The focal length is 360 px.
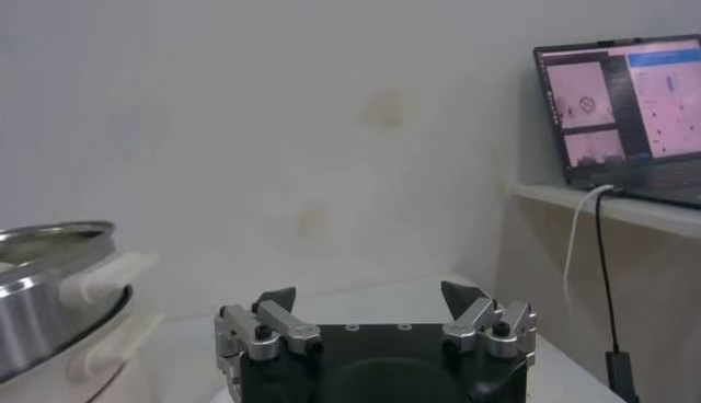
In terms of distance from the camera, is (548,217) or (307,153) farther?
(548,217)

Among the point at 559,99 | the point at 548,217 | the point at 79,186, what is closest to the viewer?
the point at 79,186

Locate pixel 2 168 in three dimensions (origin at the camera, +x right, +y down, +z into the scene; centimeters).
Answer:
(-54.4, -6.3, 55.5)

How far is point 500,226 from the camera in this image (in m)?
0.719

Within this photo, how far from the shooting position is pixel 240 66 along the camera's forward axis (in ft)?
1.935

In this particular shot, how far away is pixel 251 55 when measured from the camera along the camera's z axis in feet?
1.937

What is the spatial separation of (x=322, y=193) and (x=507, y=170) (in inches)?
14.34

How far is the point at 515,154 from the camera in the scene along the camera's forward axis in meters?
0.702

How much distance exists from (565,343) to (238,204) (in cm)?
74.8

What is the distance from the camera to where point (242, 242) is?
636mm

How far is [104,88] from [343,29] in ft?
1.293

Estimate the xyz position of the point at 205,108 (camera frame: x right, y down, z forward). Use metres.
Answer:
(-0.243, -0.163, 0.591)

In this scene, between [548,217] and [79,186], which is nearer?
[79,186]

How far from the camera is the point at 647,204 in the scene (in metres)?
0.459

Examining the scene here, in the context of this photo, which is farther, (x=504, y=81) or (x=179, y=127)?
(x=504, y=81)

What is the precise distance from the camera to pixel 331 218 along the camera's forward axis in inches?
25.86

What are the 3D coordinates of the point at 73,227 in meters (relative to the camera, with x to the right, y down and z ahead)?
(-0.338, 0.023, 0.433)

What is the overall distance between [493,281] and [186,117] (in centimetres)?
65.2

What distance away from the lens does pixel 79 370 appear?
0.287 meters

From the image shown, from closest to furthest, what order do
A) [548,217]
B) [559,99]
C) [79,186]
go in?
[79,186]
[559,99]
[548,217]

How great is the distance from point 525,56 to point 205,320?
2.477ft

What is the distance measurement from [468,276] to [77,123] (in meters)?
0.737

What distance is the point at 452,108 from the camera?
66.5 centimetres
